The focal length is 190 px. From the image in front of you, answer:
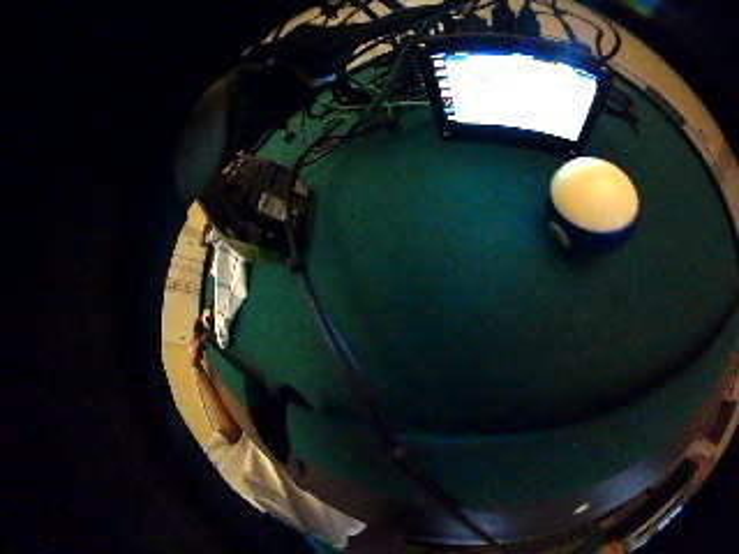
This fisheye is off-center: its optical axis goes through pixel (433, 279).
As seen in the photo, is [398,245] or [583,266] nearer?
[583,266]

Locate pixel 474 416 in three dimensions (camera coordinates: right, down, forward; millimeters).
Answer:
(26, 87, 97)

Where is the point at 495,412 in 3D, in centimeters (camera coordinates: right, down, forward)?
(3.8, 8.2, 9.4)

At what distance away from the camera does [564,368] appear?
8.9cm

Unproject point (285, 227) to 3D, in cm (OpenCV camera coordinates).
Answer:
(-14.2, -5.0, 14.0)

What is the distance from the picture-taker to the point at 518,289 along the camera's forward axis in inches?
4.27

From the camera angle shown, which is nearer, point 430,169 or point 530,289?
point 530,289

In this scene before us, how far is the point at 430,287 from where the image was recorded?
0.412 feet

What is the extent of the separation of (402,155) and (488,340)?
0.182 meters

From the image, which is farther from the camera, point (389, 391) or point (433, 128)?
point (433, 128)

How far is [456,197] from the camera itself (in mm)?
134

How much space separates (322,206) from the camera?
0.612ft

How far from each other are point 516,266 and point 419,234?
0.235ft

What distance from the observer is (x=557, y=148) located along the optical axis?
11.1cm

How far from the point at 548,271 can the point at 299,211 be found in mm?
242

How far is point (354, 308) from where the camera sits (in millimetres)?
140

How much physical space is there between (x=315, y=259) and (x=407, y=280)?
0.111m

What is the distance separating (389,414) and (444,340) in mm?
73

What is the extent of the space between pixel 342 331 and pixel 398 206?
11.2 centimetres

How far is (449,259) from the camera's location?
0.126 metres

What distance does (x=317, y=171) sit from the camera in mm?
216
